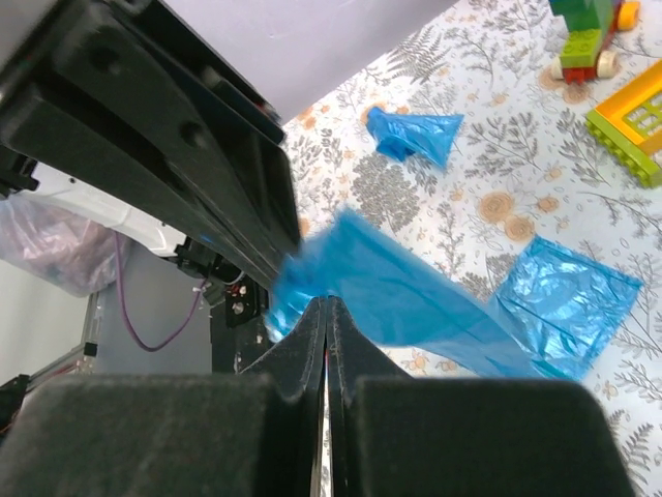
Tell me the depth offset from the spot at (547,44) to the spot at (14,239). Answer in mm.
Roughly 303 millimeters farther from the camera.
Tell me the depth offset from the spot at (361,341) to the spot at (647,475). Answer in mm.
Roughly 213 millimeters farther from the camera.
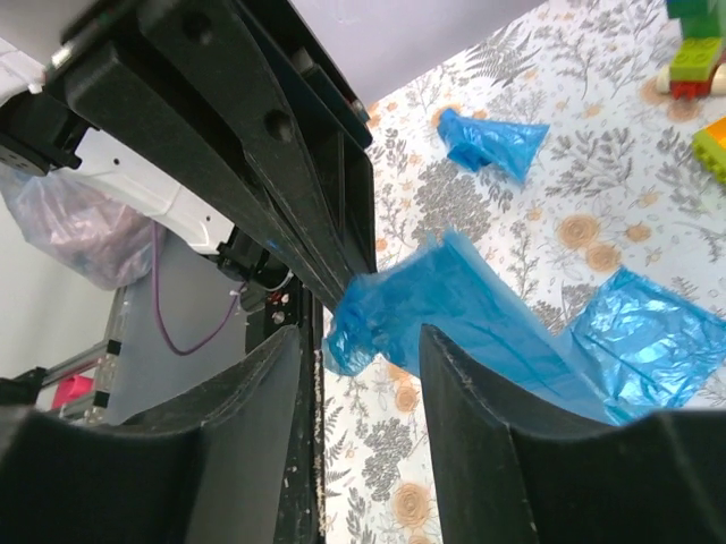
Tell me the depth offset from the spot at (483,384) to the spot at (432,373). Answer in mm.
Roughly 32 millimeters farther from the camera.
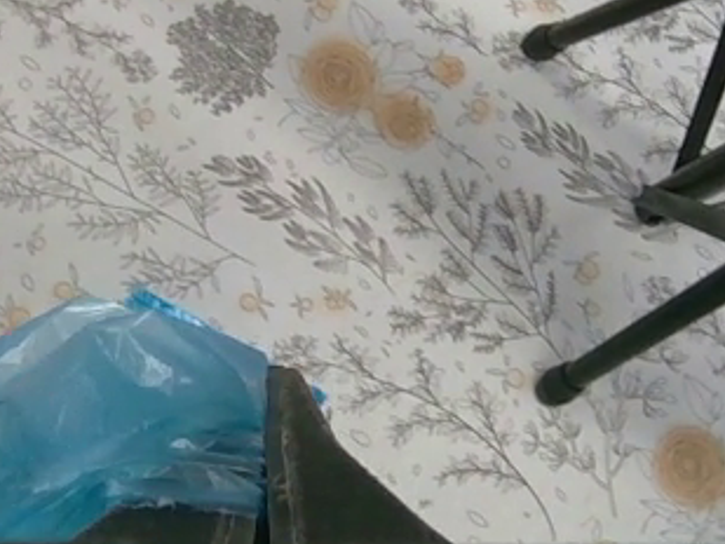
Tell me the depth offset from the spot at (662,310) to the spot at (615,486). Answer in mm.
Roughly 83 millimeters farther from the camera.
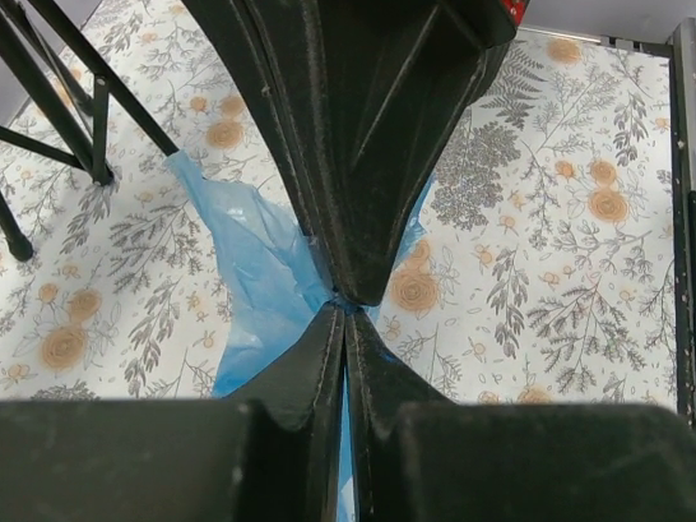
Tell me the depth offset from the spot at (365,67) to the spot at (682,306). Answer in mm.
Roughly 325 millimeters farther from the camera.
